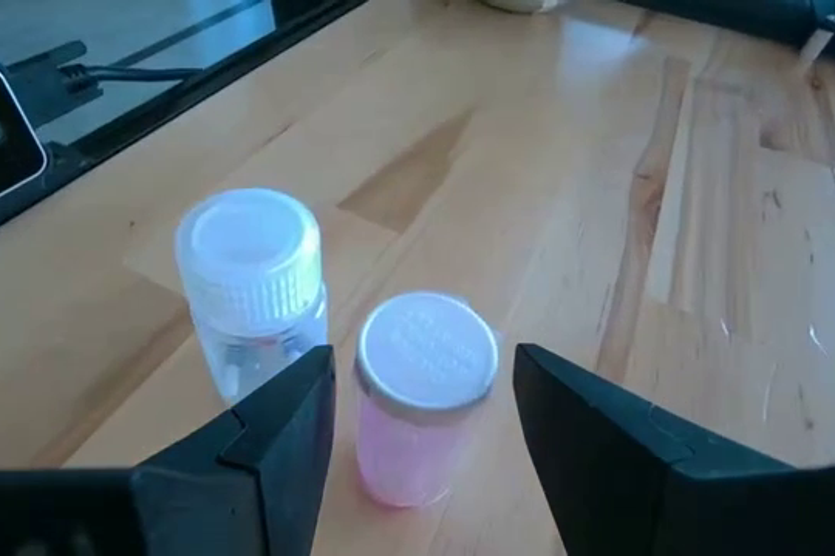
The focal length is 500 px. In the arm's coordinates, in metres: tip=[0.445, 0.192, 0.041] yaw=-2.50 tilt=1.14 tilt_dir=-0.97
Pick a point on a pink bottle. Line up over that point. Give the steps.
Pink bottle: pixel (421, 400)
Spot straight below the gripper: (434, 364)
Error right in the picture ~ -0.006 m
Error up in the picture ~ -0.018 m
Picture right, in the arm's axes = (cos(yaw), sin(yaw)) = (cos(-2.50), sin(-2.50)) = (-0.801, -0.598)
Picture up, in the arm's axes = (-sin(yaw), cos(yaw)) = (0.598, -0.801)
Move = error right * picture right + error up * picture up = -0.006 * (-0.801, -0.598) + (-0.018) * (0.598, -0.801) = (-0.006, 0.018) m
Target = tip + move = (0.445, 0.192) + (-0.006, 0.018) = (0.439, 0.210) m
Length of the move = sqrt((-0.006)**2 + 0.018**2) = 0.019 m
Lined up to begin with (within 0.02 m)? 0.019 < 0.02, so yes
